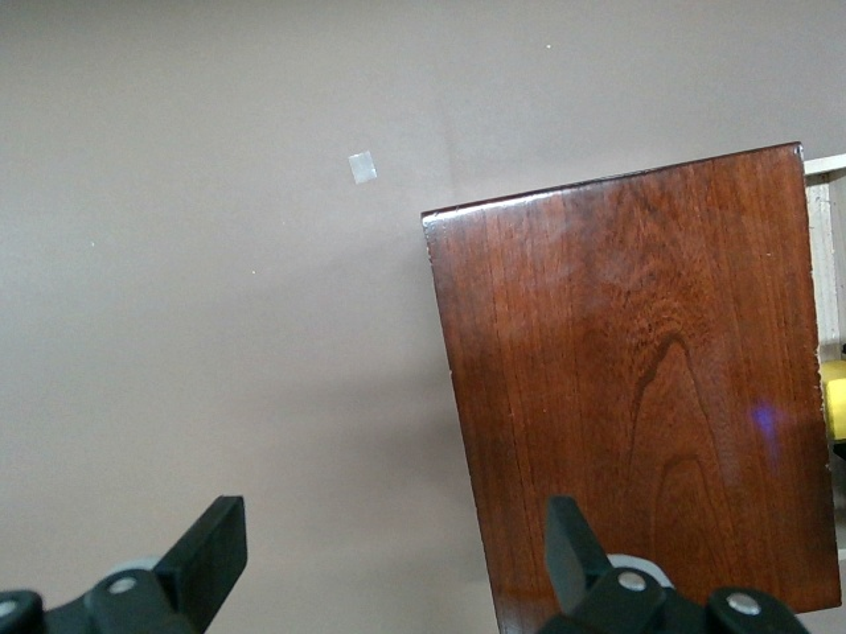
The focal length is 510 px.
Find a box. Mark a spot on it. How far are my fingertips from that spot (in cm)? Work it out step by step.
Where the fingertips would meet: pixel (395, 516), depth ≈ 16.4 cm
Box: pixel (635, 383), depth ≈ 35.9 cm
Ahead = object depth - fingertip depth = 35.9 - 16.4 = 19.5 cm
Right of the fingertips ≈ 15.7 cm
Down from the fingertips ≈ -1.9 cm
Straight-line distance = √(ahead² + right² + down²) = √(19.5² + 15.7² + (-1.9)²) = 25.1 cm
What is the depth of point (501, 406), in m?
0.363
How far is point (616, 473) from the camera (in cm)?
36.9
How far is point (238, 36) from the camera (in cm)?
53.3
